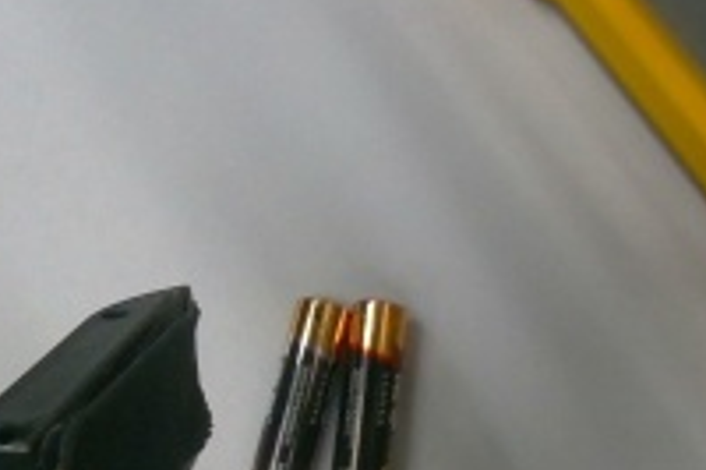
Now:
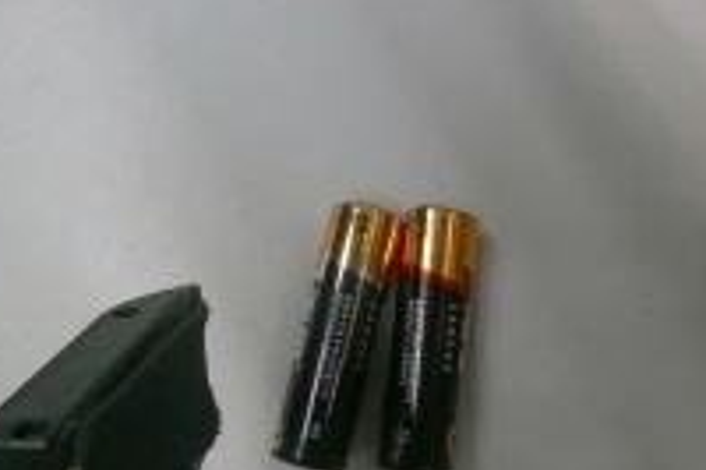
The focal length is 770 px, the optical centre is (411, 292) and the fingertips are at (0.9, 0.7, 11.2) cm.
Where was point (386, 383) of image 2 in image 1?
[335, 434]
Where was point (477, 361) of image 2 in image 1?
[407, 421]
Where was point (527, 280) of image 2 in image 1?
[447, 361]
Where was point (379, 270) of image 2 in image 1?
[331, 348]
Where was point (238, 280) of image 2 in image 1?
[222, 353]
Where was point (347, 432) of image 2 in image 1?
out of view
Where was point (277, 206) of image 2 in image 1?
[252, 297]
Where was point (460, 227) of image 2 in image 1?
[393, 315]
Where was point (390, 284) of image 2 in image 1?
[339, 359]
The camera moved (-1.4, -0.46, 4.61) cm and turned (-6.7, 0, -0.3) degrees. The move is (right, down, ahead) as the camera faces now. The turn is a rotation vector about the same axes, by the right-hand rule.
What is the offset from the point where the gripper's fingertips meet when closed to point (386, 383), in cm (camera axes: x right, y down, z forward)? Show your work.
Match in image 1: (335, 434)
Lens distortion: small
Corrected for the turn = (335, 434) rotated by (6.7, 0, 0.3) degrees = (336, 342)
Disparity in x = 336 - 386 = -50 px
Pixels from centre = 336 - 411 = -75 px
Depth = (focal length * move right - pixels from centre * move ahead) / disparity = (770 * (-1.4) - (-75) * 4.61) / (-50) = (-1078 - (-345.75)) / (-50) = -732.25 / (-50) = 14.6 cm
Right of the camera = (x - centre x) * depth / focal length = (386 - 411) * 14.6 / 770 = -0.5 cm
Down from the camera = (y - centre y) * depth / focal length = (383 - 292) * 14.6 / 770 = 1.7 cm
Offset = (right, down, depth) - fingertips = (-0.5, 1.7, 14.6) - (0.9, 0.7, 11.2) = (-1.4, 1.0, 3.4) cm
If I closed now, would that point be between the fingertips? no
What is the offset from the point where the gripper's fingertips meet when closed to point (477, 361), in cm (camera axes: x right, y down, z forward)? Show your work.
Match in image 1: (407, 421)
Lens distortion: small
Corrected for the turn = (407, 421) rotated by (6.7, 0, 0.3) degrees = (407, 330)
Disparity in x = 407 - 477 = -70 px
Pixels from centre = 407 - 411 = -4 px
Depth = (focal length * move right - pixels from centre * move ahead) / disparity = (770 * (-1.4) - (-4) * 4.61) / (-70) = (-1078 - (-18.44)) / (-70) = -1059.56 / (-70) = 15.1 cm
Right of the camera = (x - centre x) * depth / focal length = (477 - 411) * 15.1 / 770 = 1.3 cm
Down from the camera = (y - centre y) * depth / focal length = (361 - 292) * 15.1 / 770 = 1.4 cm
Offset = (right, down, depth) - fingertips = (1.3, 1.4, 15.1) - (0.9, 0.7, 11.2) = (0.4, 0.7, 3.9) cm
If I closed now, would that point be between the fingertips? no
